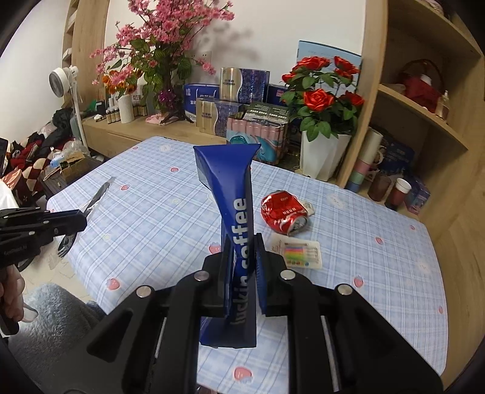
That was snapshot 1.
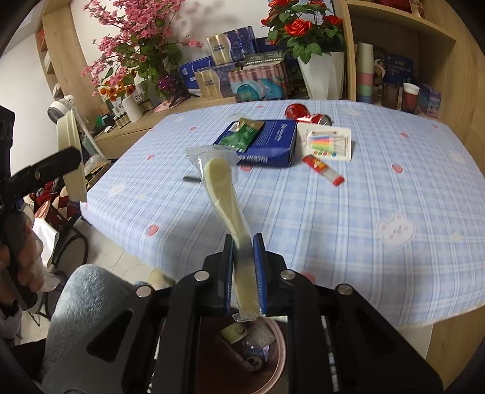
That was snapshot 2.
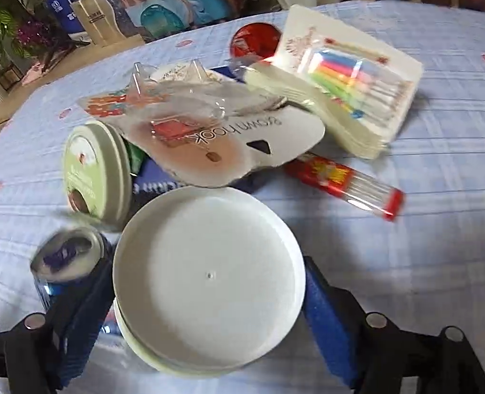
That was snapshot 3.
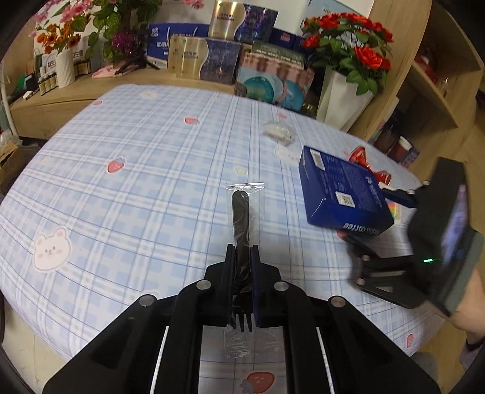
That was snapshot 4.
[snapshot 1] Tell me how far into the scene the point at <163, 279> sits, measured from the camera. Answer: 27.4 centimetres.
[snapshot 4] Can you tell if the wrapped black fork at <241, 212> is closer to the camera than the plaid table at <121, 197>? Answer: Yes.
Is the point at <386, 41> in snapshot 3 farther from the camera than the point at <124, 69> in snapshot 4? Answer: No.
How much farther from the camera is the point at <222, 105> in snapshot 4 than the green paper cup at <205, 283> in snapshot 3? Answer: 27.2 centimetres.
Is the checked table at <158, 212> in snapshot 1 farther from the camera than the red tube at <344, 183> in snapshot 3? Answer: Yes.
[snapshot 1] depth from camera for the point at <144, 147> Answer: 64.8 centimetres.
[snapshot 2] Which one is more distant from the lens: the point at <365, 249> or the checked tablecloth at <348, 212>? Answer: The checked tablecloth at <348, 212>.
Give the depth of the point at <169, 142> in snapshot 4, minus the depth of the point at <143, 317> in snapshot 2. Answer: 20.6 centimetres.
